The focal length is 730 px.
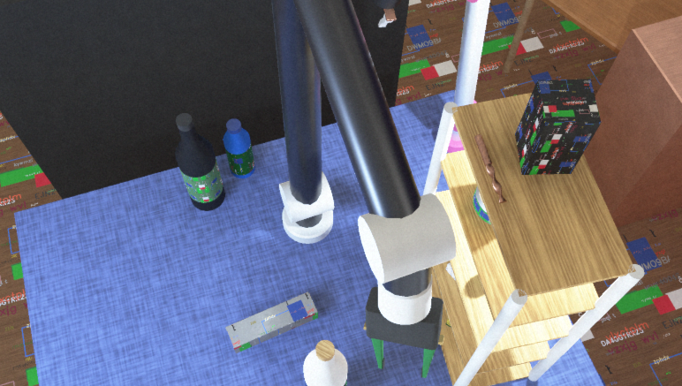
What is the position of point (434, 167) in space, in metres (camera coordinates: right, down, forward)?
(0.153, -0.042, 1.204)

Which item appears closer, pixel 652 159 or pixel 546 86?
pixel 546 86

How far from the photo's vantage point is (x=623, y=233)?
2.503 m

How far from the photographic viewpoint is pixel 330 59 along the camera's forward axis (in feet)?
2.695

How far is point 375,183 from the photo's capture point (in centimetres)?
82.9

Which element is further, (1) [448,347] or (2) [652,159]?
(2) [652,159]

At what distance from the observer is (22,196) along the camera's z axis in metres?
2.541

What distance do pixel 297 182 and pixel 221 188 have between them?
0.261 meters

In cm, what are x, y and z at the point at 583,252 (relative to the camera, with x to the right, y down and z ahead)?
(31.8, 7.8, 96.3)

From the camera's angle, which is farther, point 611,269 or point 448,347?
point 448,347

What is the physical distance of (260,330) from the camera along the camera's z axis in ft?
4.682

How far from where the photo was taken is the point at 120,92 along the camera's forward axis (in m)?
1.849

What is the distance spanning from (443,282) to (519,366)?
0.791ft

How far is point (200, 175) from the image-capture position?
57.27 inches

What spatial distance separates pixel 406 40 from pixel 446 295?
5.661 ft

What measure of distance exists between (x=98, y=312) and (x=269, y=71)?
2.674 feet

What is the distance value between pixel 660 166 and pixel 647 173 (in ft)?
0.127

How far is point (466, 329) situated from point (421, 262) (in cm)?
53.9

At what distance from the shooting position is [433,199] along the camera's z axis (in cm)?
84.6

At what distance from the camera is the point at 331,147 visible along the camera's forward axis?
1.672m

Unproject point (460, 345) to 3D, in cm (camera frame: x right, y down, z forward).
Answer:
(21.5, 27.4, 131.3)

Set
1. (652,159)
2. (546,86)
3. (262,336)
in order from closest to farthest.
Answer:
(546,86), (262,336), (652,159)

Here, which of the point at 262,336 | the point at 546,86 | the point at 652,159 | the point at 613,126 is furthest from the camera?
the point at 613,126
